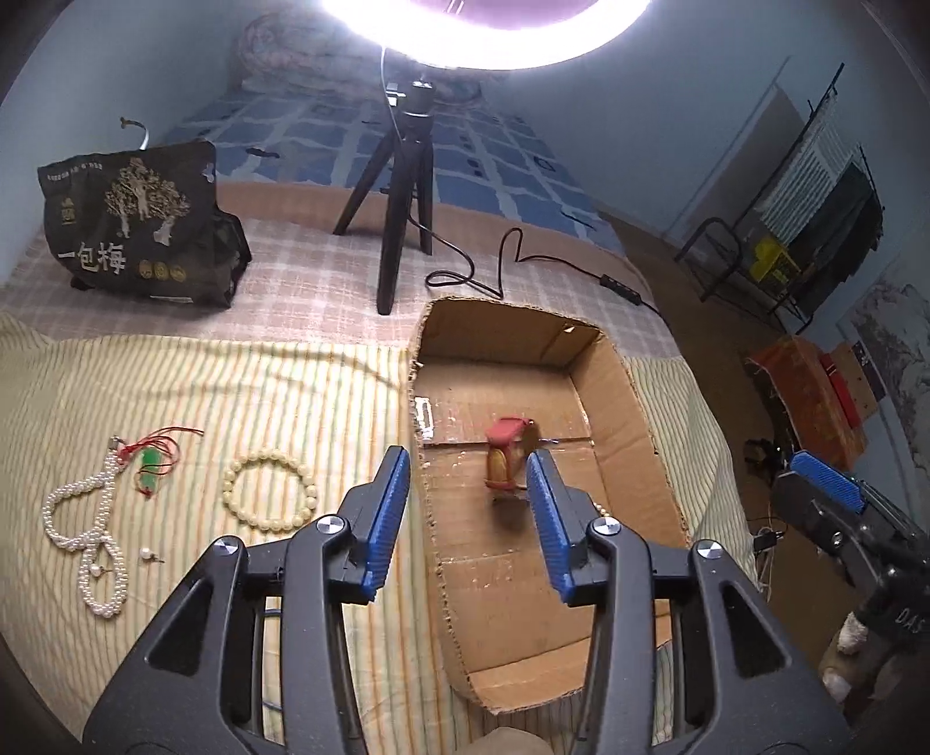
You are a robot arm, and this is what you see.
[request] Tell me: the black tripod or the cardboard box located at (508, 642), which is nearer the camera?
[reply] the cardboard box
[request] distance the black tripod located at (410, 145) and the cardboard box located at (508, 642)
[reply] 37 cm
